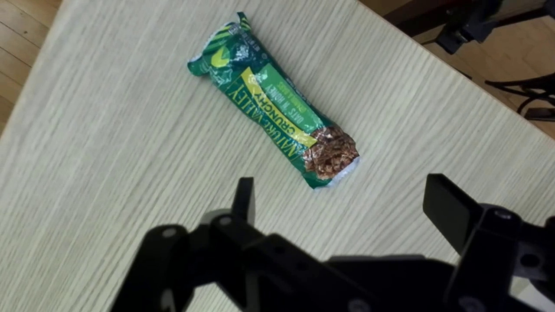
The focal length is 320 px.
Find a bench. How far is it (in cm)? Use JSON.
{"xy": [130, 173], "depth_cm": 23.4}
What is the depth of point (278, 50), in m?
0.225
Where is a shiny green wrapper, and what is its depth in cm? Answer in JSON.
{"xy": [232, 60], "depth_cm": 19.9}
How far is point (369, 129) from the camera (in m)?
0.242
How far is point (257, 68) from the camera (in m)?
0.200
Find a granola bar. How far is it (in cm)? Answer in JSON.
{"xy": [273, 104], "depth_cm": 20.4}
